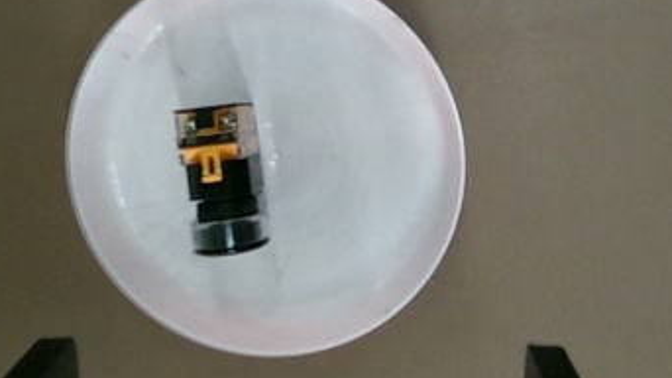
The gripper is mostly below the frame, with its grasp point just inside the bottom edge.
Would moving the gripper 9.4 cm in its pointing direction leave it still before the plate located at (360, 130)? (Y/N)
Answer: Y
left shift needed to align gripper with the plate? (Y/N)
Answer: N
